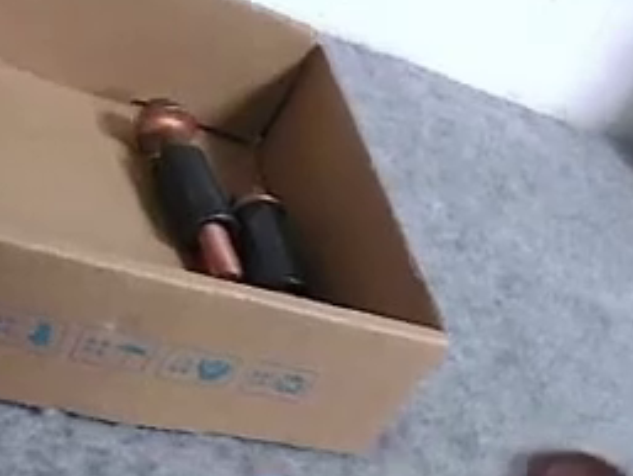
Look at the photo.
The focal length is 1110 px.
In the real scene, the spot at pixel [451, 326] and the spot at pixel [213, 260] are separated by 0.112 m, point to point.
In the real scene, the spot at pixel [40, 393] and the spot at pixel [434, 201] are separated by 0.252 m, point to point.
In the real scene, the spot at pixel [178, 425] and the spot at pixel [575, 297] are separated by 0.253 m, point to point.
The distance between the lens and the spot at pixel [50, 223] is 0.329 m.
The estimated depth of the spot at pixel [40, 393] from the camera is 0.270 m.
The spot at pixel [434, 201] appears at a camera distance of 0.486 m.
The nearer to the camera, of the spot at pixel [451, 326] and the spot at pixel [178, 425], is the spot at pixel [178, 425].
